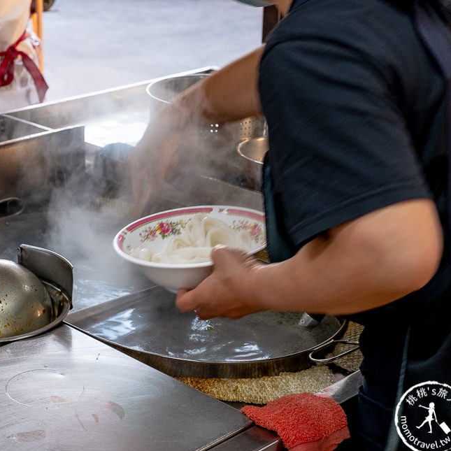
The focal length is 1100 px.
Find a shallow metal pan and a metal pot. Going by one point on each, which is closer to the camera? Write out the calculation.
Shallow metal pan: at (205, 339), depth ≈ 158.7 cm
Metal pot: at (59, 240), depth ≈ 195.7 cm
Comparison: 158.7 < 195.7
Closer: shallow metal pan
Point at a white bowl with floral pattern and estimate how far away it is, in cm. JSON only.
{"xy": [175, 228], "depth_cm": 163.8}
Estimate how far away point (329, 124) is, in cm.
108.9
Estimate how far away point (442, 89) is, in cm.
113.7
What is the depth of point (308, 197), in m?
1.106
